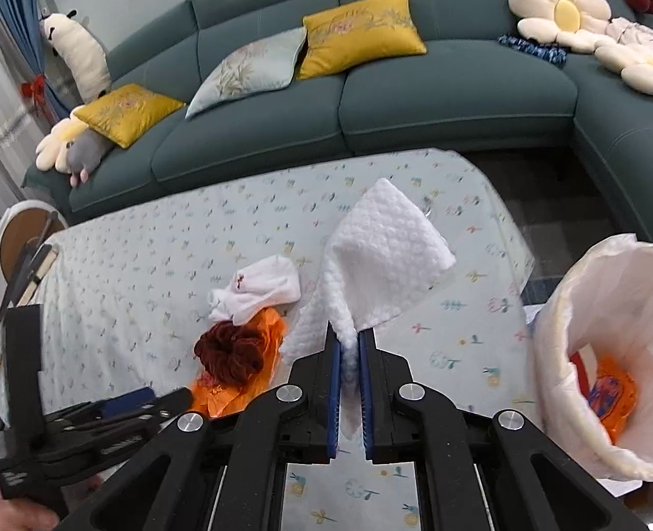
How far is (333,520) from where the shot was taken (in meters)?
0.199

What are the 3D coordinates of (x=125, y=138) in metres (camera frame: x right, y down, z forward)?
(-0.860, -0.519, 1.080)

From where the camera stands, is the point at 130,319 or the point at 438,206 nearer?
the point at 438,206

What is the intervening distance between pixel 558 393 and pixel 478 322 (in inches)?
4.14

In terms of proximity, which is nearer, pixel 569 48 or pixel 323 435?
pixel 323 435

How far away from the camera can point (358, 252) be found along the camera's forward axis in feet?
0.355

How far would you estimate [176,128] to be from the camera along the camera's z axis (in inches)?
40.98

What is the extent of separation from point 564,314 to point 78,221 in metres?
1.767

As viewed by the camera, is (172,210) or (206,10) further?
(206,10)

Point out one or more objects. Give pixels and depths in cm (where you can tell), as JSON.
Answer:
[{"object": "white-lined bin", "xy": [642, 359]}, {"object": "teal sofa", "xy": [400, 112], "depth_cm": 74.6}, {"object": "white quilted paper towel", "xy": [385, 256], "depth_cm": 10.4}]

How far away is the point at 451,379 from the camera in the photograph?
0.809ft

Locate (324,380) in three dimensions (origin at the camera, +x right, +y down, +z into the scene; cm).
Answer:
(-0.1, 3.2, 8.6)

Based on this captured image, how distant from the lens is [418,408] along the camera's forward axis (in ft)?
0.228

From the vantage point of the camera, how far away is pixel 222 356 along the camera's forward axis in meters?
0.290

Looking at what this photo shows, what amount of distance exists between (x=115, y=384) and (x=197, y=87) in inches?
55.38

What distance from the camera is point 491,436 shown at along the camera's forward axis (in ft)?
0.201

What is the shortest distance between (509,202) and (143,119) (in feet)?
4.900

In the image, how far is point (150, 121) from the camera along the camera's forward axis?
117.0cm
